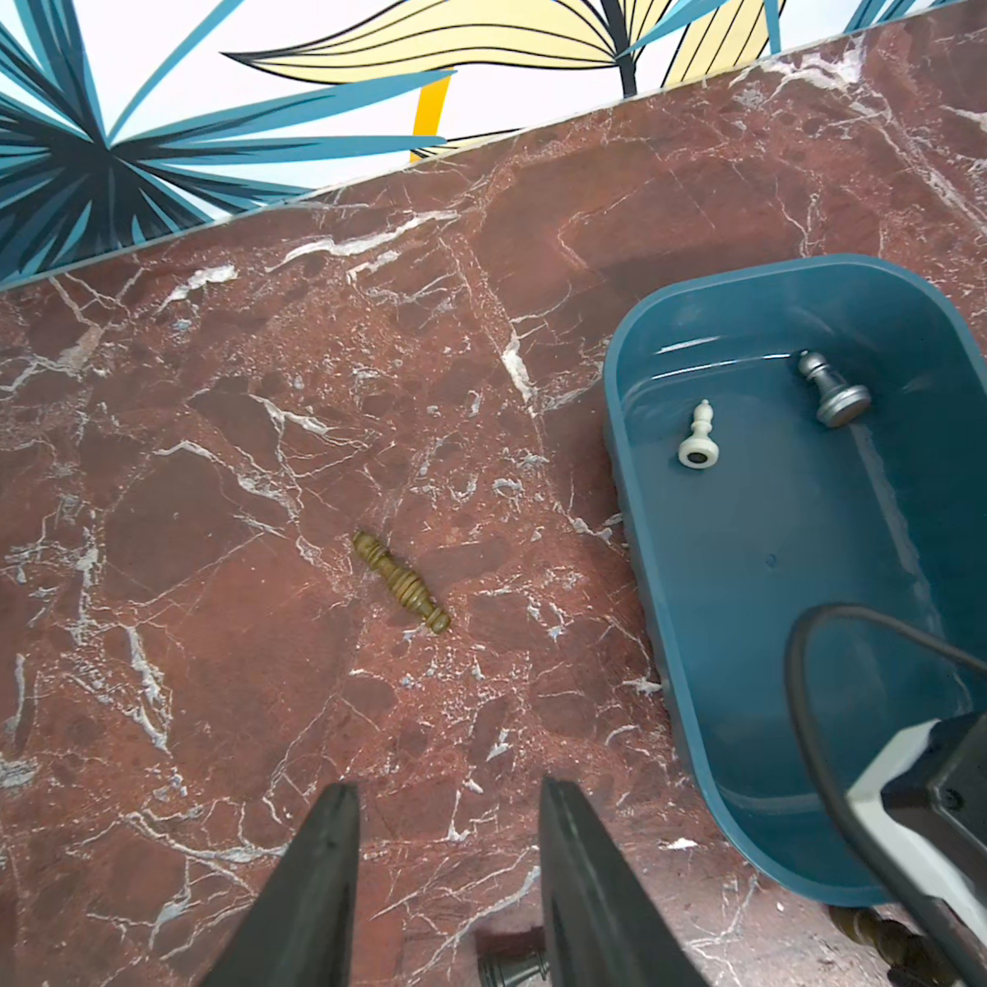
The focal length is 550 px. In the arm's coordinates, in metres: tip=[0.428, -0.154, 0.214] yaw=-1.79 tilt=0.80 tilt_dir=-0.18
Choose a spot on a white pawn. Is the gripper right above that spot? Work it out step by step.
White pawn: pixel (697, 450)
Going straight down, the gripper lands at: (465, 731)
Error right in the image: about 0.125 m
Error up in the image: about 0.130 m
Image right, in the arm's axes = (cos(yaw), sin(yaw)) = (cos(-1.79), sin(-1.79)) = (-0.217, -0.976)
Image up, in the arm's axes = (-sin(yaw), cos(yaw)) = (0.976, -0.217)
Move = error right * image right + error up * image up = 0.125 * (-0.217, -0.976) + 0.130 * (0.976, -0.217) = (0.100, -0.150) m
Goal = tip + move = (0.428, -0.154) + (0.100, -0.150) = (0.528, -0.304) m
Distance to move = sqrt(0.100^2 + (-0.150)^2) = 0.180 m
Lined up (within 0.02 m)? 0.180 >= 0.02, so no
